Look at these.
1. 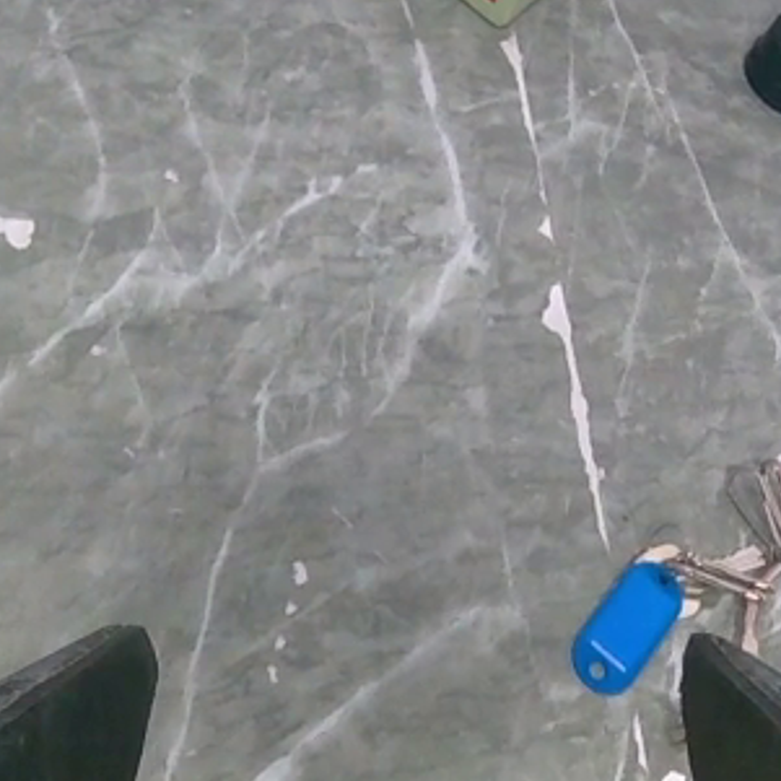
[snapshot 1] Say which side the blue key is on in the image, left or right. right
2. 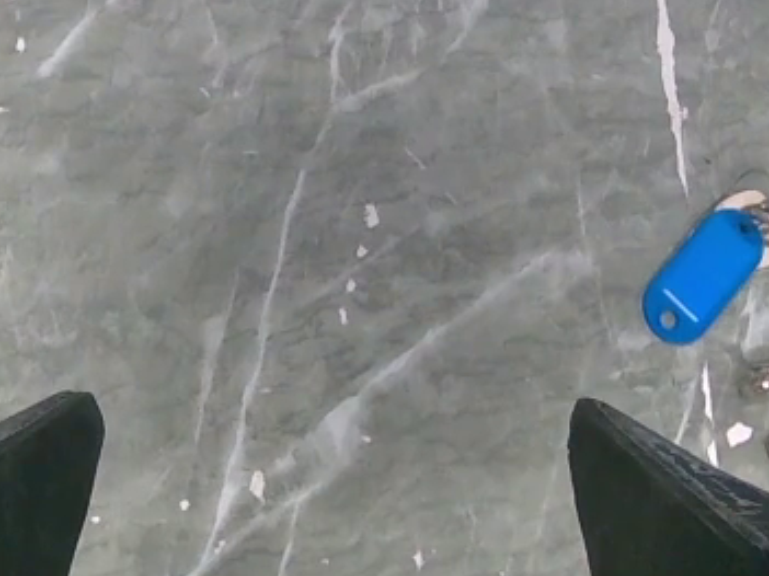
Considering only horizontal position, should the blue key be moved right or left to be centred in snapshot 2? left
